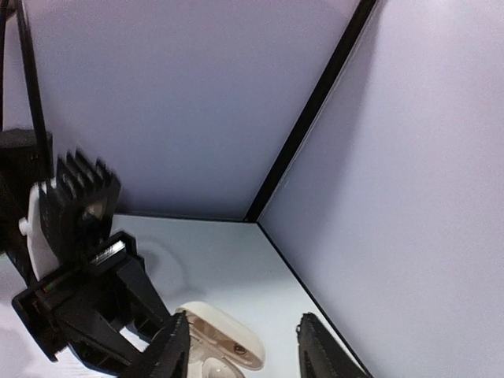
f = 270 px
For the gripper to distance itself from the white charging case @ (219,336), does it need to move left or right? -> Right.
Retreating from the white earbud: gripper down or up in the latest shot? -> Up.
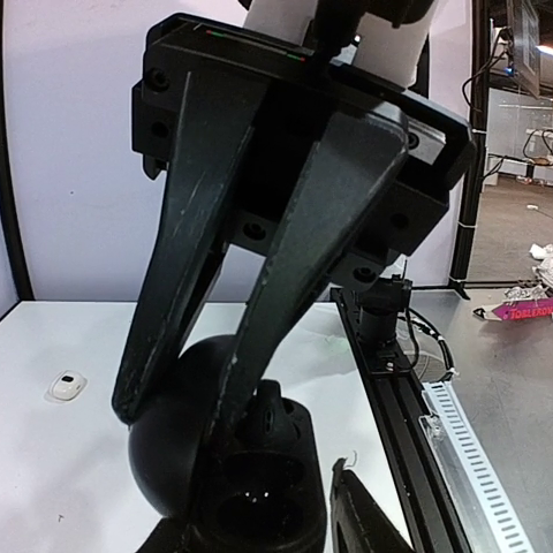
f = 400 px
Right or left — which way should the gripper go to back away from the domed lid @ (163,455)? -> Right.
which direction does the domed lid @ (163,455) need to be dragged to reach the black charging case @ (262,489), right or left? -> Right.
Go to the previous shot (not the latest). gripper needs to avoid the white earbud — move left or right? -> Right.
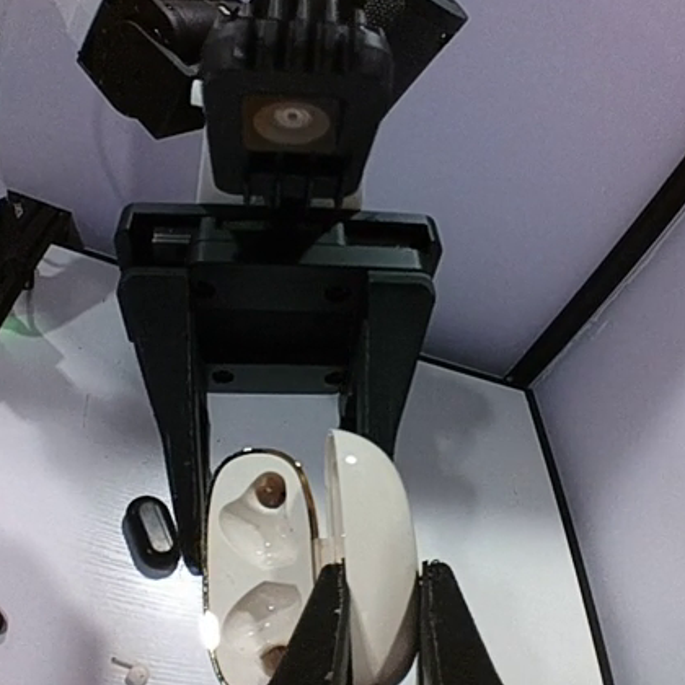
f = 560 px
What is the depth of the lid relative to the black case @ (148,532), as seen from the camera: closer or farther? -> Closer.
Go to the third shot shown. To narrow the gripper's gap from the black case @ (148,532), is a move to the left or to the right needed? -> Left.
